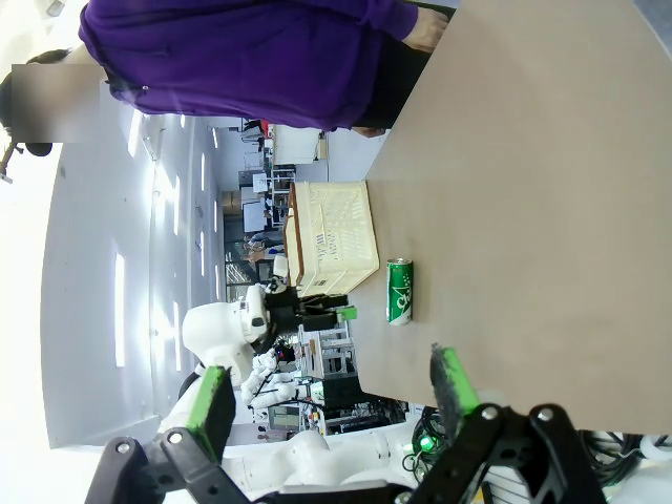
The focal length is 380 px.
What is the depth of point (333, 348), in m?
4.01
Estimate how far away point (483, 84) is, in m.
0.46
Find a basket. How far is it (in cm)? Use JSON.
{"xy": [330, 238], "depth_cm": 95.5}
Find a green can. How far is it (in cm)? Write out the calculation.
Pixel: (400, 268)
Opposite edges: (399, 325), (400, 259)
Size in pixels = √((400 − 399)² + (325 − 259)²) = 66 px
True size ≈ 14.3 cm
Distance = focal length × true size ÷ size in pixels = 380 × 14.3 ÷ 66 = 82.3 cm
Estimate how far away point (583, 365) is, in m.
0.33
